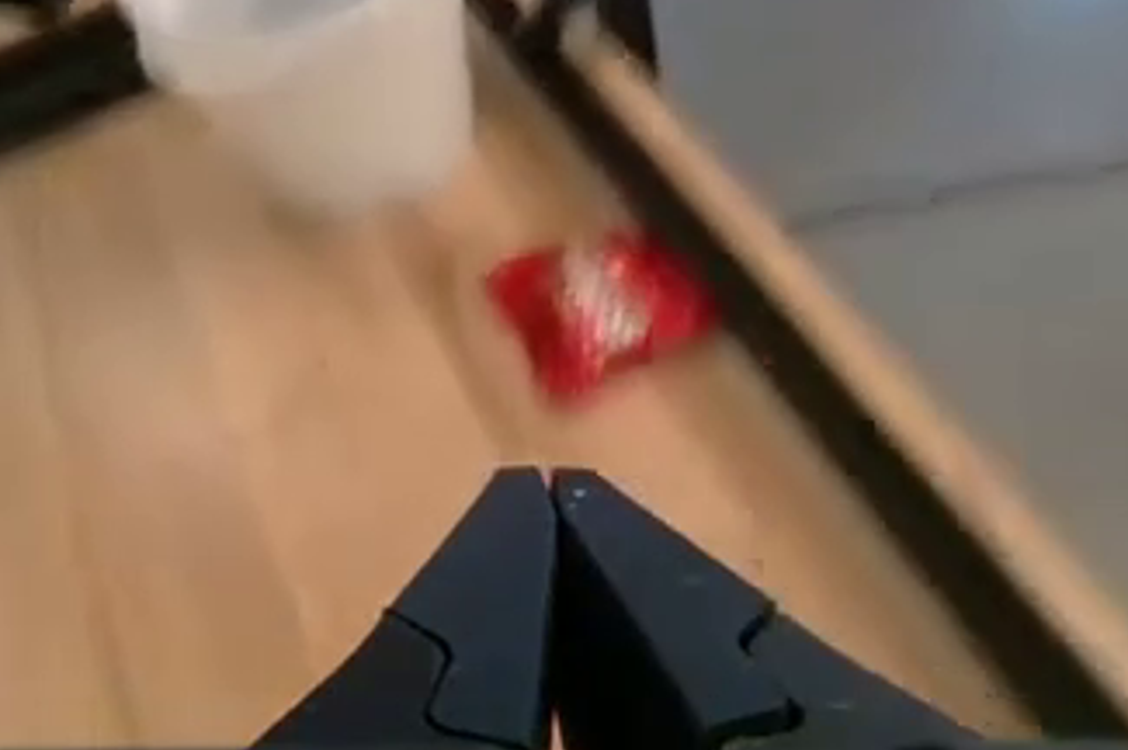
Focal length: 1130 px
A grasp on the red candy pack seen at (605, 303) requires a jaw opening of about 6.6 cm.
